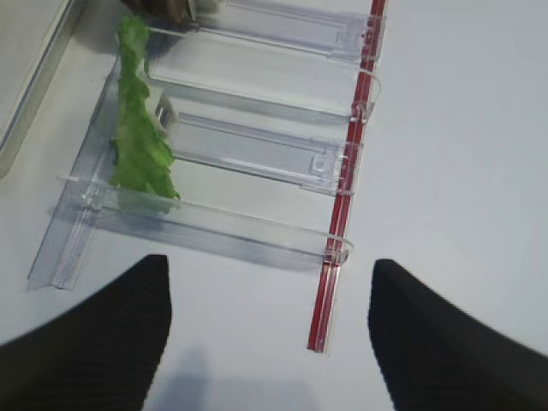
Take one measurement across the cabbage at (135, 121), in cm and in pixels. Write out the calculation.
Actual size ≈ 9.6 cm
Edges: (122, 19), (145, 193)
Size in the image = √((145 - 122)² + (193 - 19)²) = 176 px
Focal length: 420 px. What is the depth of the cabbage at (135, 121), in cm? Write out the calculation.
Distance = focal length · actual size / size in the image = 420 · 9.6 / 176 = 22.9 cm
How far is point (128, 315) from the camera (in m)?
0.090
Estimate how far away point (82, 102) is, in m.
0.310
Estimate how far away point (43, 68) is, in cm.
31.3
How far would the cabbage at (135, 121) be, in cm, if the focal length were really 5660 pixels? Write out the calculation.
Distance = focal length · actual size / size in the image = 5660 · 9.6 / 176 = 308.7 cm
